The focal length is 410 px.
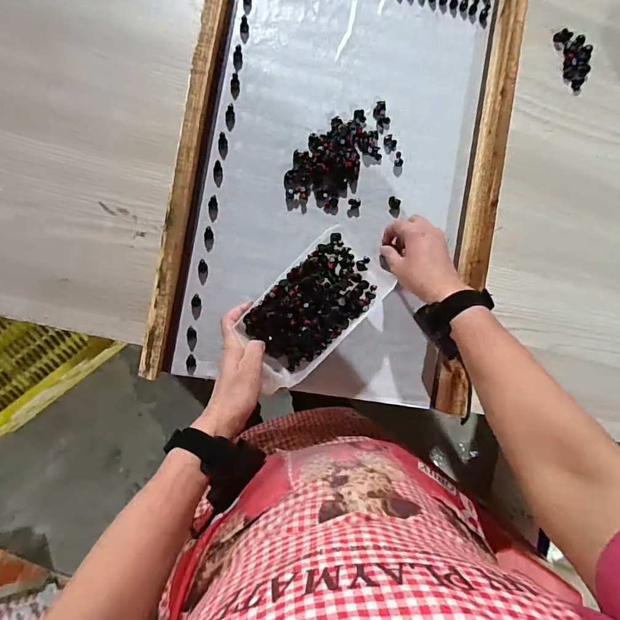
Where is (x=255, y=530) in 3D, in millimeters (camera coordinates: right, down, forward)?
(-46, 185, 345)

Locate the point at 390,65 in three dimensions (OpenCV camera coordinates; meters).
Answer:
(0.106, -0.323, 0.544)

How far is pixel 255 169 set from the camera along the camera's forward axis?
52.1cm

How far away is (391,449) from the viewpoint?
0.509 meters

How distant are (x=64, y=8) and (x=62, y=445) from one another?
1.041m

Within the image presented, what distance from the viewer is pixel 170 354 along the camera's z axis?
1.658ft

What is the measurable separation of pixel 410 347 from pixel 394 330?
3.3 centimetres

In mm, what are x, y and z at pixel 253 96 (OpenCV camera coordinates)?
(-71, -267, 515)

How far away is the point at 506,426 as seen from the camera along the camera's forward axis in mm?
342

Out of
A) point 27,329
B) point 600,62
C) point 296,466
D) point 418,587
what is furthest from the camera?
point 27,329

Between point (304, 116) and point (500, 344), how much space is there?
36.5cm

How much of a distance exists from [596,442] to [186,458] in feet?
1.083

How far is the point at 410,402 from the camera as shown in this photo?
549 millimetres

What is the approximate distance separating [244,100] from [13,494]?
3.830 feet

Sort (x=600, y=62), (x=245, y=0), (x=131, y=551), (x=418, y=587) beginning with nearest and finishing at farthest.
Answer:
(x=418, y=587) < (x=131, y=551) < (x=245, y=0) < (x=600, y=62)

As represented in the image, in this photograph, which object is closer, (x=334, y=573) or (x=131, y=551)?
(x=334, y=573)

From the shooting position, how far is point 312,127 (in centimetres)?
52.5

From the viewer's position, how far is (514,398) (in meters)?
0.340

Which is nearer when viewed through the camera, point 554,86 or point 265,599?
point 265,599

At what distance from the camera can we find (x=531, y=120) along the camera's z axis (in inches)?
23.47

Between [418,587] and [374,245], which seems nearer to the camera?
[418,587]

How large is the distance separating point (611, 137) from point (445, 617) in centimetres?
68.6

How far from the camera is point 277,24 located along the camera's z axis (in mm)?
521
